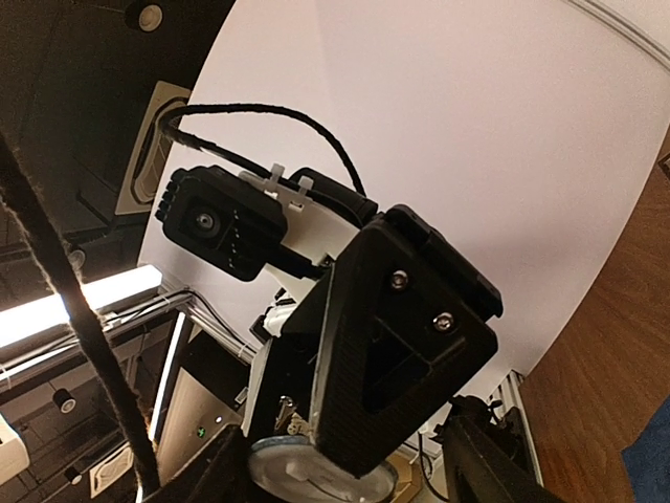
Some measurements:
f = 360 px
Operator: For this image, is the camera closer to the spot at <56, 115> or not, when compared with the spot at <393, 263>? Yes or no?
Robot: no
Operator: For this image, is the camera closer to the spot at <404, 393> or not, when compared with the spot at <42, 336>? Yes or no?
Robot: yes
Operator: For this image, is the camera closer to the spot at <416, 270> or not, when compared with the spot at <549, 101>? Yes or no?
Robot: yes
